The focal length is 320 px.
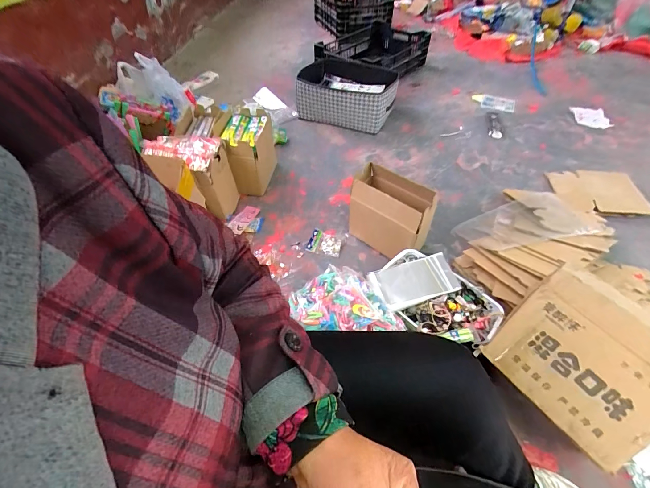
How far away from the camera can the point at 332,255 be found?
39.76 inches

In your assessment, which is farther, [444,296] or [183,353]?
[444,296]

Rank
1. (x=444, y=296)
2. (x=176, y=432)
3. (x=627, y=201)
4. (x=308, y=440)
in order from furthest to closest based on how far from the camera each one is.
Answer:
1. (x=627, y=201)
2. (x=444, y=296)
3. (x=308, y=440)
4. (x=176, y=432)

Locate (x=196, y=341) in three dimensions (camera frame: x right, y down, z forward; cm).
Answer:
(-8.6, 6.5, 21.5)

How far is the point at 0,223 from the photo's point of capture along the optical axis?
0.138 metres

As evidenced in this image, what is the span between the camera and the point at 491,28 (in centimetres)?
206.0

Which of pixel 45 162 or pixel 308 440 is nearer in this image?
pixel 45 162

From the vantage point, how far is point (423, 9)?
2.238m

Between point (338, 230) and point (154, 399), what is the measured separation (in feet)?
3.061

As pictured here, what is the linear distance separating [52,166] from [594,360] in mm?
821

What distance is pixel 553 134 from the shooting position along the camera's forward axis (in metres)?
1.475

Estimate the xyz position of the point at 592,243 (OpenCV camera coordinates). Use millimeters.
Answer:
(753, -2, 905)

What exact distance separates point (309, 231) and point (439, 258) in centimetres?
45.6

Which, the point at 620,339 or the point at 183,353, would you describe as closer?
the point at 183,353

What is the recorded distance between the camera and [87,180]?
16.9 centimetres

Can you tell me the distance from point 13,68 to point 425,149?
1.359m

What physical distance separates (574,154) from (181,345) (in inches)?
67.98

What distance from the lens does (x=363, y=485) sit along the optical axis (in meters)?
0.209

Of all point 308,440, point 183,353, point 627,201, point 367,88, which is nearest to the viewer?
point 183,353

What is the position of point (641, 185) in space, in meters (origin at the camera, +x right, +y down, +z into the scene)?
(1.271, -0.235, 1.290)

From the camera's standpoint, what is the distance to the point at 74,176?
165 millimetres

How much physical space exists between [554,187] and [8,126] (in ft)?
4.894

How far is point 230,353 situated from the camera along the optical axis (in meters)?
0.240
